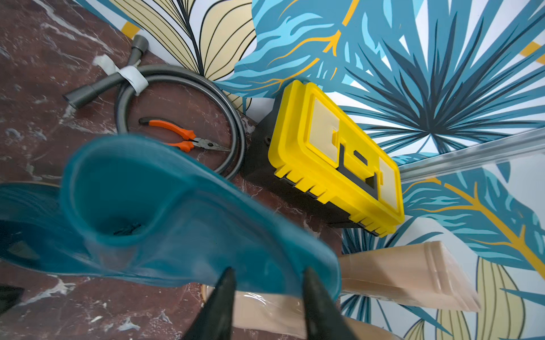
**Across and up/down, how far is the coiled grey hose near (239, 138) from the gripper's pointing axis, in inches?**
Move the gripper 2.6 in to the left and 2.0 in down.

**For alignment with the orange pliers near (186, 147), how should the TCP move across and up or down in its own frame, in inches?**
To line the gripper up with the orange pliers near (186, 147) in its own frame, it should move 5.9 in to the left and 1.4 in down.

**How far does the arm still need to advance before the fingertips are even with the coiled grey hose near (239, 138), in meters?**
Estimated 0.349 m.

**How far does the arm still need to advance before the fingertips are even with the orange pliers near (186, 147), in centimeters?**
About 26.1 cm along the axis.

